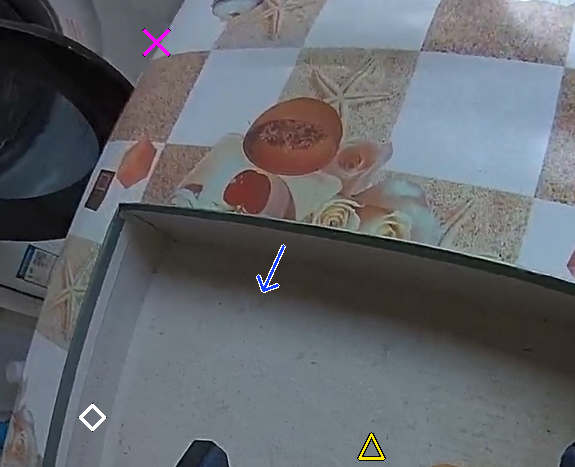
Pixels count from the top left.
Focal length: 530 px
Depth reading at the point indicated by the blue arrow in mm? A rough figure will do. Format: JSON {"estimate_mm": 218}
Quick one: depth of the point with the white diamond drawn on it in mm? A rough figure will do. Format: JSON {"estimate_mm": 231}
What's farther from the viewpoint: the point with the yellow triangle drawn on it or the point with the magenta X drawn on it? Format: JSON {"estimate": "point with the magenta X drawn on it"}
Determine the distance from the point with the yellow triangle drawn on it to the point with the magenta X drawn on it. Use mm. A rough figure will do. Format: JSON {"estimate_mm": 1006}
